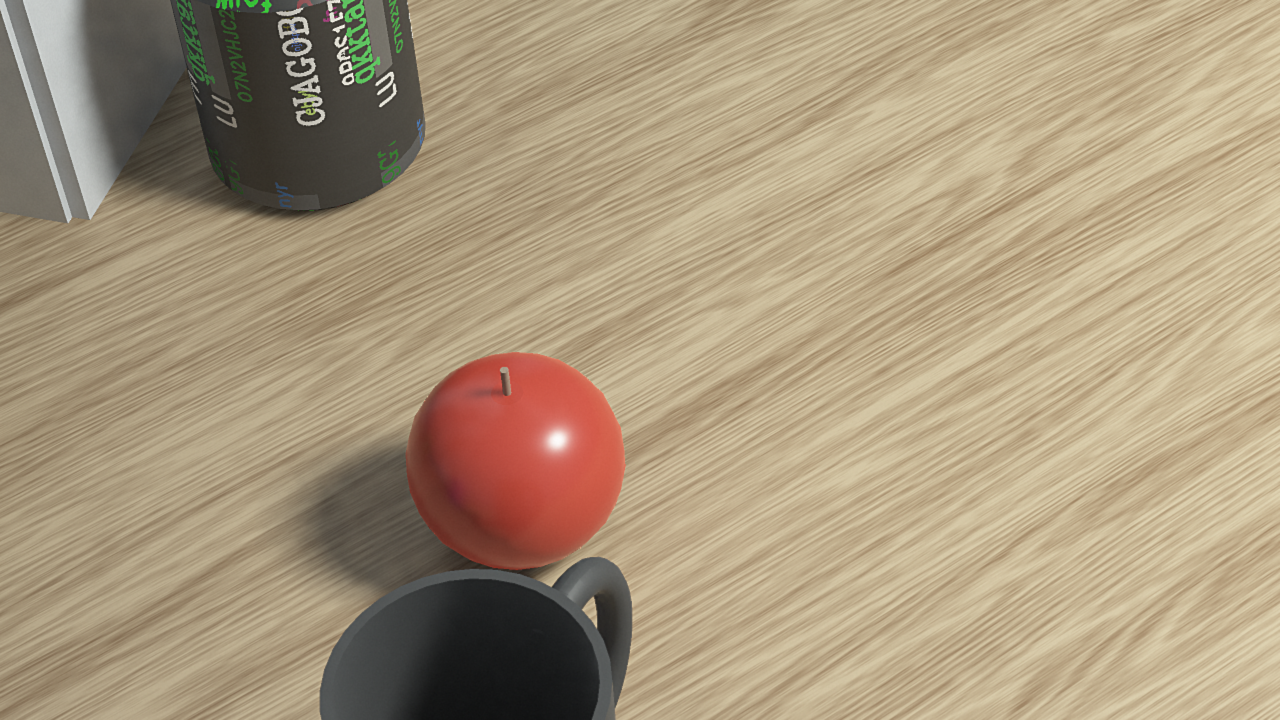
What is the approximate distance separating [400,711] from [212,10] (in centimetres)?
27.5

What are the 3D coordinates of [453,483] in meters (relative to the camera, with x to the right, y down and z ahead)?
(-0.055, 0.037, 0.666)

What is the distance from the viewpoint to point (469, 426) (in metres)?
0.666

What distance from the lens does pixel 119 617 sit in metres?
0.698

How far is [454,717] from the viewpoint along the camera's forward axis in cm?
60.9

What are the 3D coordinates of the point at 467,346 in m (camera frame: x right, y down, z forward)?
(-0.059, -0.005, 0.771)

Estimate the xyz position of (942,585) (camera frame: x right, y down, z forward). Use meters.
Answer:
(0.094, 0.070, 0.694)

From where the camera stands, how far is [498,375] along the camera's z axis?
2.222 ft

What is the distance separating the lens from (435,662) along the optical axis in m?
0.588

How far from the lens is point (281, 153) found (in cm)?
79.2

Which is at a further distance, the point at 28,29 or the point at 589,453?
the point at 28,29

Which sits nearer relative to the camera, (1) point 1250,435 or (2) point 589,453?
(2) point 589,453

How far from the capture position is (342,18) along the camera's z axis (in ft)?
2.485

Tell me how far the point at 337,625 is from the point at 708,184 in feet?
0.748

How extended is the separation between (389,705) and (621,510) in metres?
0.151

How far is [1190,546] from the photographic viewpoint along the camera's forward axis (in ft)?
2.296

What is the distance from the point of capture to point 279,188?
0.805 metres

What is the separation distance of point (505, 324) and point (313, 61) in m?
0.111

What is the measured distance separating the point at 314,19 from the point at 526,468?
0.616ft

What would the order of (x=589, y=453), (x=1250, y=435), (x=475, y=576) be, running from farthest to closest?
(x=1250, y=435), (x=589, y=453), (x=475, y=576)

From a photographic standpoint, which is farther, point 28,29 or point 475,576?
point 28,29

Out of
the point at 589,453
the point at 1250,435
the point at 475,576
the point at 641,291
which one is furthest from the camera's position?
the point at 641,291

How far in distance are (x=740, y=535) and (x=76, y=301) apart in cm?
25.7
